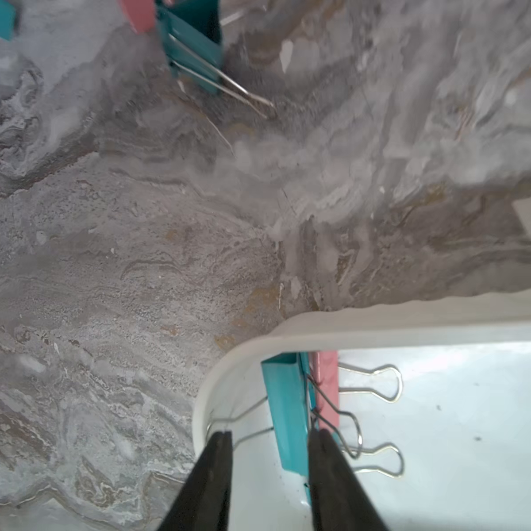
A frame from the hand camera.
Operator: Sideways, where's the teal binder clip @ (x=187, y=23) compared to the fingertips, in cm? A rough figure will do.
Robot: 3 centimetres left
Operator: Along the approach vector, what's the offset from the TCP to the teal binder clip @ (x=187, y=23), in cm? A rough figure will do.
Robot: 8 centimetres
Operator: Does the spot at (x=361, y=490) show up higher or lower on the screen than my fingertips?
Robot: lower
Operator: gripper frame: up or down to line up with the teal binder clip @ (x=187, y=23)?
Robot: up
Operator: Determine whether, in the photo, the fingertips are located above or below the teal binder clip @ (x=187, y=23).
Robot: below
